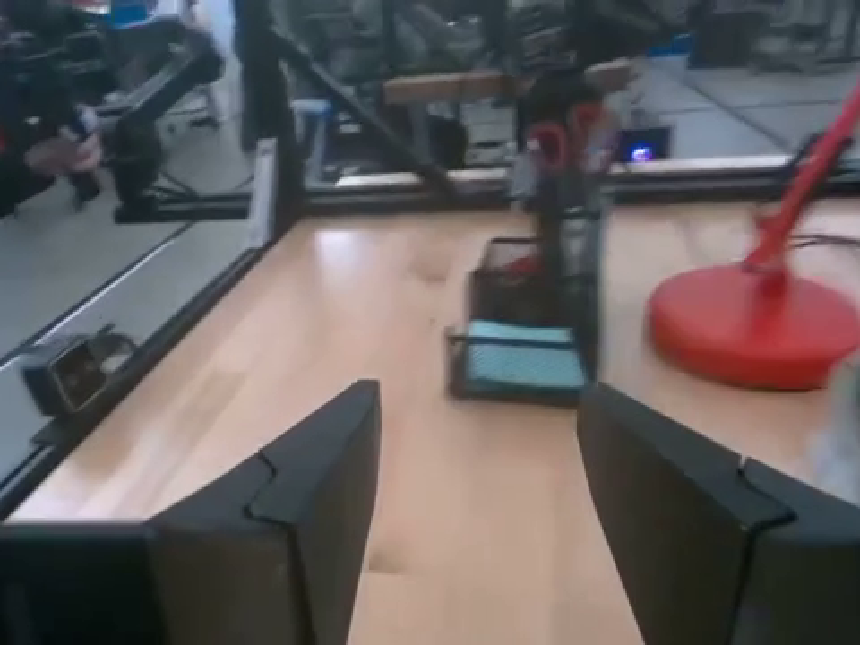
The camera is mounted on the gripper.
[request] how far in front of the tool tip is the organizer seen at (545, 285), along the approach
(Unit: mm)
[reply] 355 mm
[request] Left/right offset of the organizer seen at (545, 285) with respect to the end effector (mm)?
[reply] 84 mm to the right
